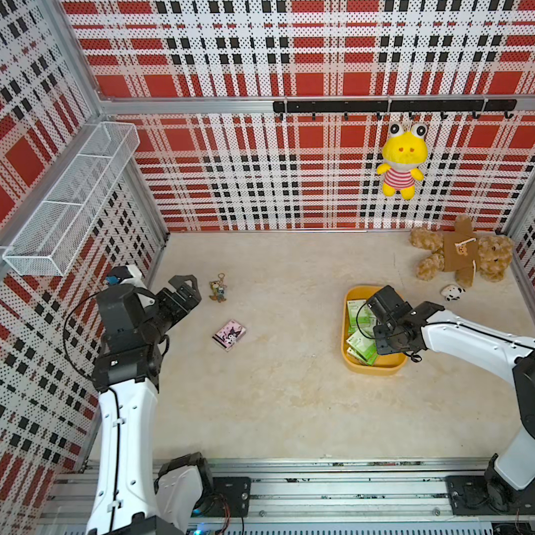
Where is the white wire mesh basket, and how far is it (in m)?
(48, 240), 0.704 m
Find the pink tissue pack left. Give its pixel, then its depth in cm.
(231, 332), 97.1 cm
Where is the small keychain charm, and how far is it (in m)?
(218, 293), 1.070 m
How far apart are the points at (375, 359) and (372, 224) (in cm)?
52.8
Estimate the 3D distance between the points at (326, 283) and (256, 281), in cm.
21.2
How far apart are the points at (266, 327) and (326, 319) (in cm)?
16.7
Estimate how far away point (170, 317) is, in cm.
67.3
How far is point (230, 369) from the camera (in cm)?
93.7
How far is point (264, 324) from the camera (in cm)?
102.1
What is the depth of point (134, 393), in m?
0.490
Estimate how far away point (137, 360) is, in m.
0.526
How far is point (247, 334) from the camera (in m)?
0.998
